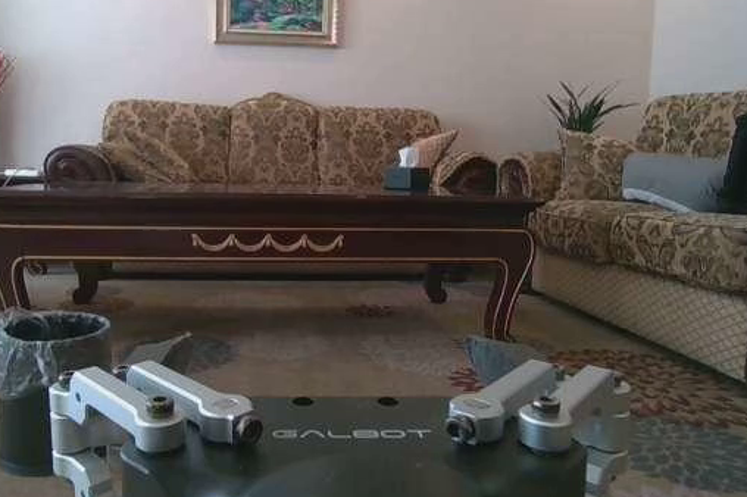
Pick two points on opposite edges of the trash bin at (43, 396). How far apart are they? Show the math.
True size ≈ 32.7 cm
Edges: (40, 474), (48, 311)
Size in the image = √((48 − 40)² + (474 − 311)²) = 163 px
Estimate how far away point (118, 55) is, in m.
3.599
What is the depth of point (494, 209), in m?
1.755
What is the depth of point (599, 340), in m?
1.961
